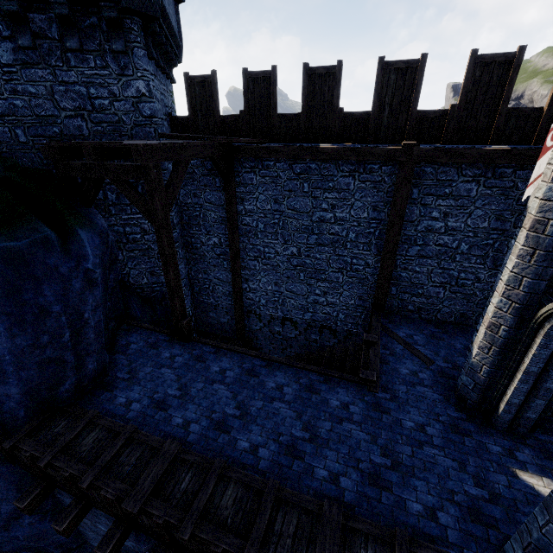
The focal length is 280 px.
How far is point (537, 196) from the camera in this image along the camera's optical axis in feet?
14.1

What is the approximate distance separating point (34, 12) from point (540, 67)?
9388cm

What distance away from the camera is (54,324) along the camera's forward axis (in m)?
5.82

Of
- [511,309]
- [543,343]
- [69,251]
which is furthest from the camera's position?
[69,251]

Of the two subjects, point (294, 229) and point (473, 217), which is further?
point (294, 229)

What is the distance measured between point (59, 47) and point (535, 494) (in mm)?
13279

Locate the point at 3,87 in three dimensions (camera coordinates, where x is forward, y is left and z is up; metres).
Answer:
(6.78, 6.68, 4.63)

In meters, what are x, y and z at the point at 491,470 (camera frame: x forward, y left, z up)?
(4.86, -3.78, -3.41)

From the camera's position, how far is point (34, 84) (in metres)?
6.85

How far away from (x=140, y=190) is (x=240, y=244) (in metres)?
3.56

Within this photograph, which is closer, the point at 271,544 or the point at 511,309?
the point at 271,544

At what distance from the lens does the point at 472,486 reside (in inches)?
183

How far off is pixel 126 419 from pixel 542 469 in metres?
7.86

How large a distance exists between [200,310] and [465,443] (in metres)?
9.85

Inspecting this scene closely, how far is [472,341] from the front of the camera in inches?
286

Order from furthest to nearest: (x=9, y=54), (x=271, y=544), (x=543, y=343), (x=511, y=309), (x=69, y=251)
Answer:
(x=9, y=54), (x=69, y=251), (x=511, y=309), (x=543, y=343), (x=271, y=544)

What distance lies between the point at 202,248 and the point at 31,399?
6461 millimetres

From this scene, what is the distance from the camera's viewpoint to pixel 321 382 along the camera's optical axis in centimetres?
660

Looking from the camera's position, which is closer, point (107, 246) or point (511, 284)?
point (511, 284)

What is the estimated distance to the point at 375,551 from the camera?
3.92 meters

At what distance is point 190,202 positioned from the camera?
32.4 feet

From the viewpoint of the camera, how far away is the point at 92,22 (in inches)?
258

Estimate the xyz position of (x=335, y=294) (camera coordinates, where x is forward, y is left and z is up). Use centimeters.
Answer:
(952, -204, -61)
